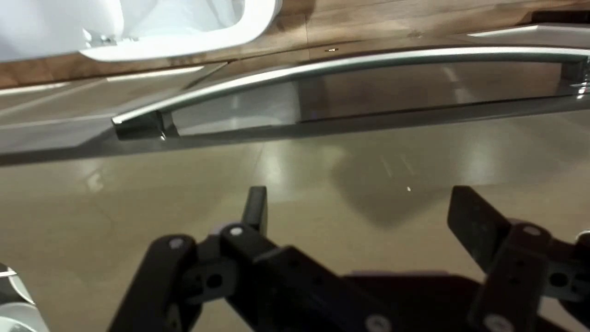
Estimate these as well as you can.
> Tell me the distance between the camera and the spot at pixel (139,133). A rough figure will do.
15 inches.
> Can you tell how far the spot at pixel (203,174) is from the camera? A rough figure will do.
11 inches.
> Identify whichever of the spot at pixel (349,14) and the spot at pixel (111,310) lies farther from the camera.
The spot at pixel (349,14).
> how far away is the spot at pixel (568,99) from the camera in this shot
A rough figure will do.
11 inches.
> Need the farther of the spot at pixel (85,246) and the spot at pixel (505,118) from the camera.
The spot at pixel (85,246).
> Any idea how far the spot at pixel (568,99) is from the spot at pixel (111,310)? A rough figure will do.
19 inches.
